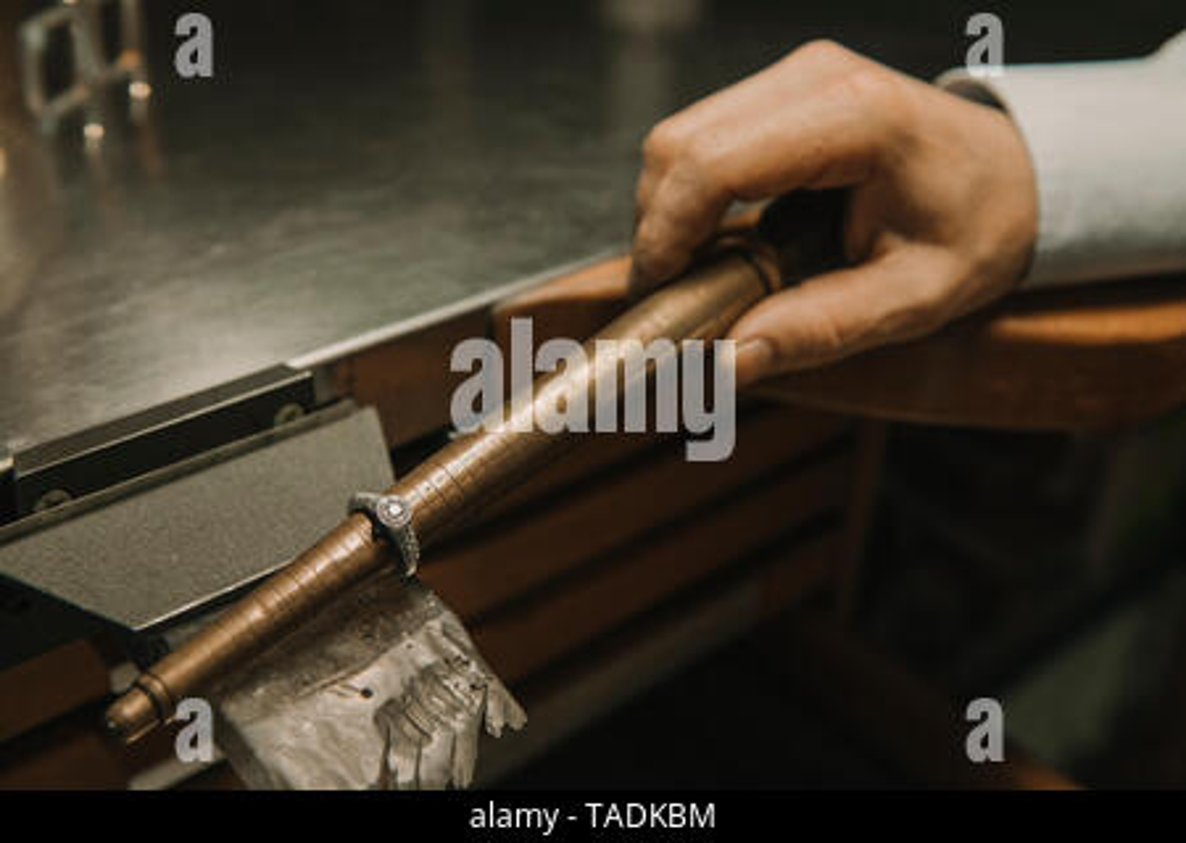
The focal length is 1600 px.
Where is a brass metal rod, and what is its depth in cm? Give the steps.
Pixel: (486, 454)
Edges: (112, 728), (834, 206)
Apparent size = sqrt((834 - 112)^2 + (728 - 206)^2) = 891 px
Actual size: about 27.0 cm
Depth = focal length * actual size / apparent size = 1600 * 27.0 / 891 = 48.5 cm
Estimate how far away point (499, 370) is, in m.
0.605
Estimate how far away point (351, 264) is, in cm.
62.1
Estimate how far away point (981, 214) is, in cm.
55.9
